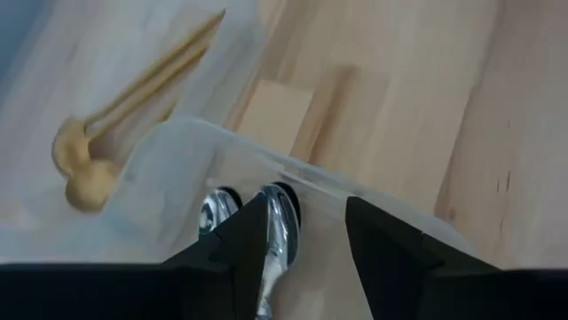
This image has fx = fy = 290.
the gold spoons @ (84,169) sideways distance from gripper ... Left: 0.15 m.
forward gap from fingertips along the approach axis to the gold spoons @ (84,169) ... 0.09 m.
